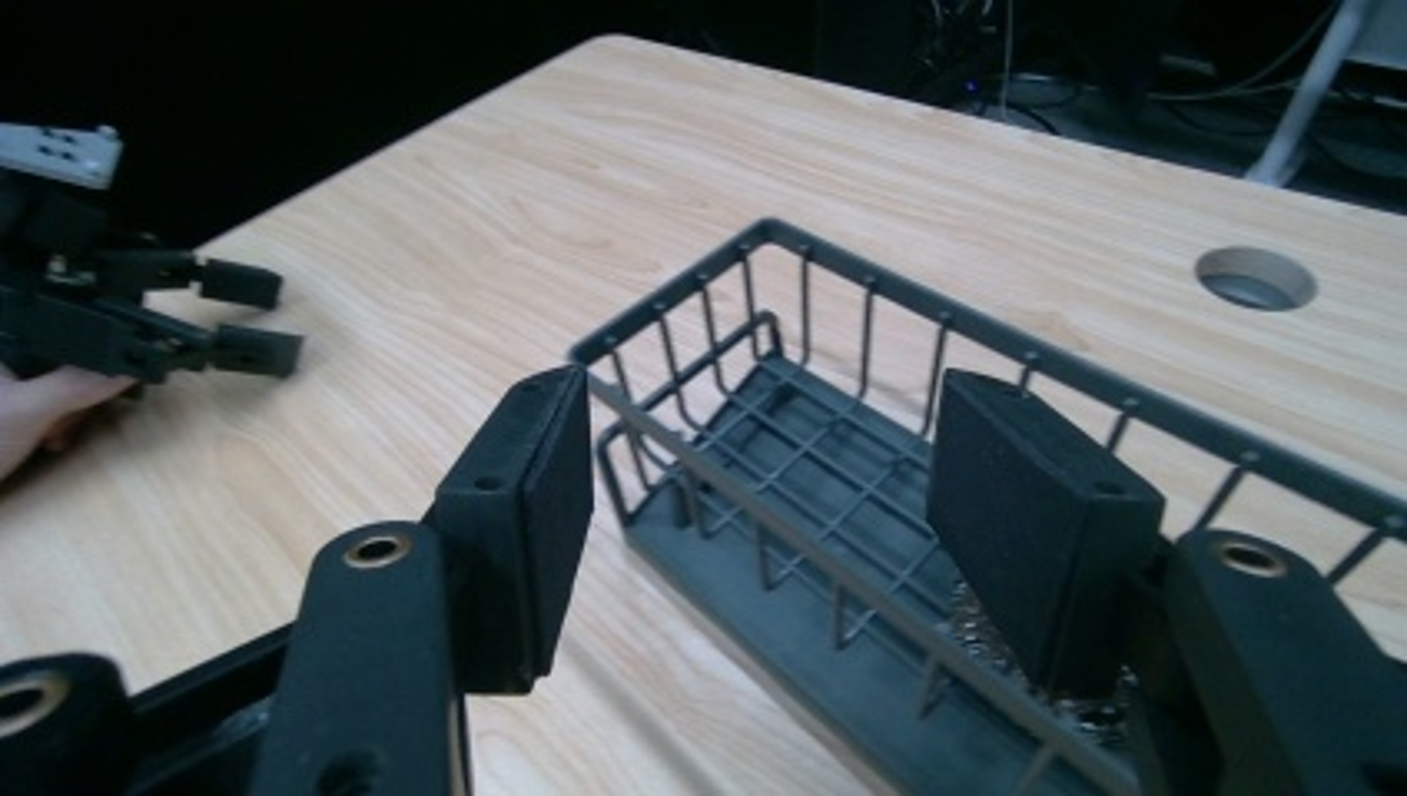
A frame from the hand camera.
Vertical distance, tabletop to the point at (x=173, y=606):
0.0 centimetres
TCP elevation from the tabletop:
15.9 centimetres
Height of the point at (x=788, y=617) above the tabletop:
1.9 centimetres
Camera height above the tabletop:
24.7 centimetres
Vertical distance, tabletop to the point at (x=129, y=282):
5.7 centimetres
